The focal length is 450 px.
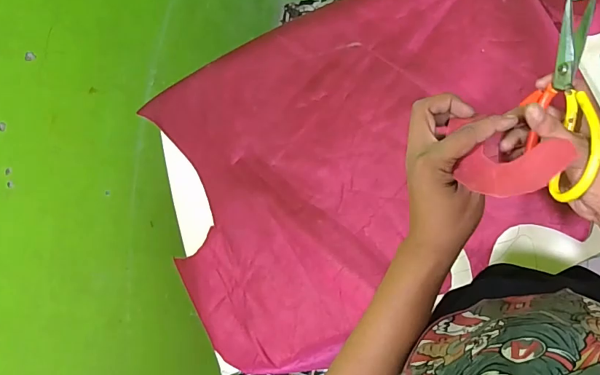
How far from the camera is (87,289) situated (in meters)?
0.978

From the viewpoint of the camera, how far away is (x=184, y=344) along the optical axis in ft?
4.228

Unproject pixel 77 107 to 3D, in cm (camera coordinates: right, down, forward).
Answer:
(-51.0, -19.3, 91.6)

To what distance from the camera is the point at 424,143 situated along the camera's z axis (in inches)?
14.82

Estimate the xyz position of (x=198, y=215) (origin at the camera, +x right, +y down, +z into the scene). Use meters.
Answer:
(-0.200, 0.048, 0.866)

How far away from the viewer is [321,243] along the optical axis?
76.1 centimetres

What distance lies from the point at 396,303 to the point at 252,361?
0.494 meters

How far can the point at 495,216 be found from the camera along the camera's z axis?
2.104ft

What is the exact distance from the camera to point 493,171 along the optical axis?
1.166ft

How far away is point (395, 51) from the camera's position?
755mm

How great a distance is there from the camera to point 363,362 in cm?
38.3

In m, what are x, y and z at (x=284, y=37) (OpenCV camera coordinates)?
(-0.042, -0.294, 0.853)

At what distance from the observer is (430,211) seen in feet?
1.219
